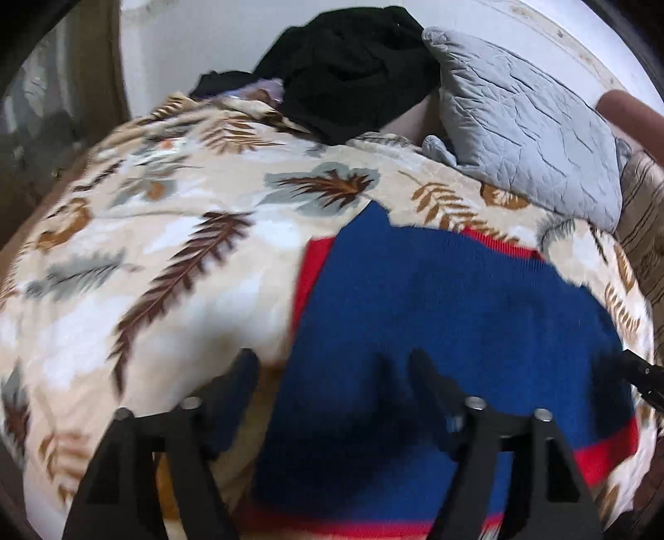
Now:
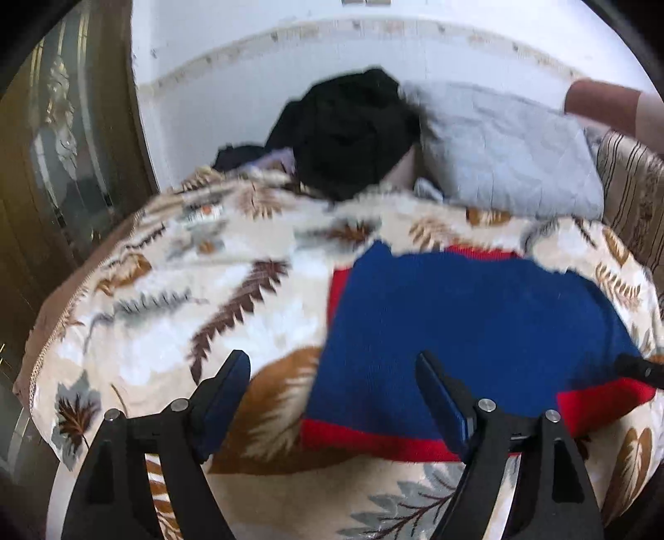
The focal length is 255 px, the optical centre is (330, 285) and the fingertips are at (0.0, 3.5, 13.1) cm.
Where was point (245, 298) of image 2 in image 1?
[186, 268]
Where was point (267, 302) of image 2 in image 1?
[213, 278]
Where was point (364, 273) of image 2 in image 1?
[350, 246]
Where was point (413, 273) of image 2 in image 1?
[414, 253]
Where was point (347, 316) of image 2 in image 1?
[322, 305]
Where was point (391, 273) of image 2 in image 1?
[386, 249]
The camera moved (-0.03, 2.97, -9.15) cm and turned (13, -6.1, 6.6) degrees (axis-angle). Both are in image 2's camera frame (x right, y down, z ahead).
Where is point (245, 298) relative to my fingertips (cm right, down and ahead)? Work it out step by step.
Same point in image 1: (186, 268)
Lens distortion: large, but it mostly cancels out here
Corrected for the turn = (186, 268) rotated by (-13, 6.1, -6.6) degrees = (220, 340)
Shift in y = 340 - 298 = 42 px
Pixels from centre = 340 - 285 = 55 px
Depth = (focal length · move down - pixels from centre · move ahead) / shift = (255 · 2.97 - 55 · (-9.15)) / 42 = (757.35 - (-503.25)) / 42 = 1260.6 / 42 = 30.0 cm
Right of the camera ≈ -10.4 cm
Down from the camera ≈ 1.6 cm
From the fingertips = (right, down, depth) - fingertips = (-10.4, 1.6, 30.0) - (0.0, 3.5, 13.1) = (-10.4, -1.9, 16.9) cm
Between the fingers? no
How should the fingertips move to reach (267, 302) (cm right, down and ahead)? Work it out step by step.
Same point in image 1: (213, 278)
Lens distortion: small
Corrected for the turn = (213, 278) rotated by (-13, 6.1, -6.6) degrees = (245, 347)
Shift in y = 347 - 302 = 45 px
Pixels from centre = 347 - 285 = 62 px
Depth = (focal length · move down - pixels from centre · move ahead) / shift = (255 · 2.97 - 62 · (-9.15)) / 45 = (757.35 - (-567.3)) / 45 = 1324.65 / 45 = 29.4 cm
Right of the camera ≈ -7.5 cm
Down from the camera ≈ 2.0 cm
From the fingertips = (right, down, depth) - fingertips = (-7.5, 2.0, 29.4) - (0.0, 3.5, 13.1) = (-7.5, -1.5, 16.3) cm
Between the fingers? no
